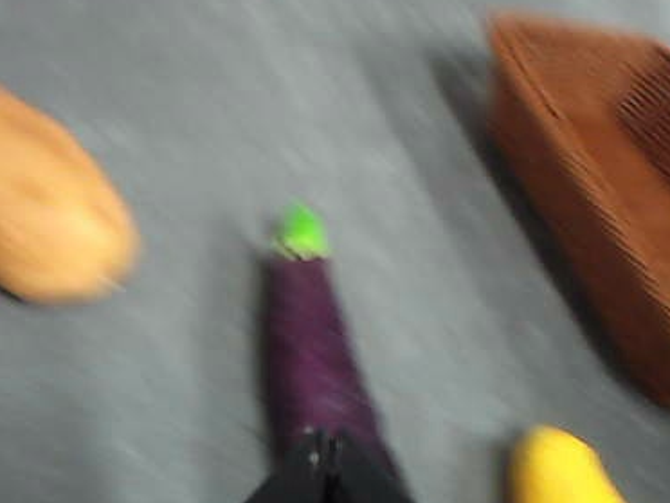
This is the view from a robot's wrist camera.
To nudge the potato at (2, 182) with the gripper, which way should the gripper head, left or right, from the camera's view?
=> left
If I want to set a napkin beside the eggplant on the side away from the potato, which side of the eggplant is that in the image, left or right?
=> right
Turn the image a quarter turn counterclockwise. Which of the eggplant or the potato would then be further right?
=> the eggplant
